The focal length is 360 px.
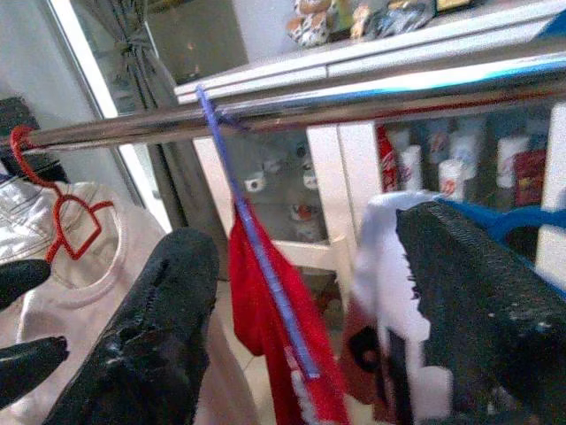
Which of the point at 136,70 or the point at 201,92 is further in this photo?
the point at 136,70

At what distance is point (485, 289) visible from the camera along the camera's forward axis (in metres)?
0.064

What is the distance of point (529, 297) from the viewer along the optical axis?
2.38 inches

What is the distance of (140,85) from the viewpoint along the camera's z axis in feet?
3.831

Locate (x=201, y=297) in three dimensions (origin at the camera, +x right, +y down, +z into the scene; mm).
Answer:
(-18, 20, 80)

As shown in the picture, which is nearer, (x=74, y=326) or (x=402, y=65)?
(x=402, y=65)

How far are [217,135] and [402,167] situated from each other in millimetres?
569

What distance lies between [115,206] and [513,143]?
2.002ft

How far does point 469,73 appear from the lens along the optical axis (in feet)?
0.352

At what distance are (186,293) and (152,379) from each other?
0.019 m

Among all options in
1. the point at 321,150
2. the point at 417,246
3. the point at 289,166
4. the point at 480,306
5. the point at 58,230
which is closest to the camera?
the point at 480,306

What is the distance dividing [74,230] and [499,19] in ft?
1.883

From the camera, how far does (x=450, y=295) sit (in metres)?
0.074

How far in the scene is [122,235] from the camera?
0.418 m

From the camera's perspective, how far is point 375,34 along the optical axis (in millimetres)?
544

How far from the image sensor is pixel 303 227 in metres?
0.977

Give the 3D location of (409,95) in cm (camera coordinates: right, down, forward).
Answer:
(4.2, -3.8, 11.9)

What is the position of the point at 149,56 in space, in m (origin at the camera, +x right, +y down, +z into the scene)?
(-0.426, -0.483, 1.136)

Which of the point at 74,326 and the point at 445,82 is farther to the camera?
the point at 74,326

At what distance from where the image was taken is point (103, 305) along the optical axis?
0.419 metres

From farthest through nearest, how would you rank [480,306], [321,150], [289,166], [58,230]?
[289,166] → [321,150] → [58,230] → [480,306]

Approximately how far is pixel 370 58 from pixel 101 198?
436 mm

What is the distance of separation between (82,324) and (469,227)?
1.410 ft
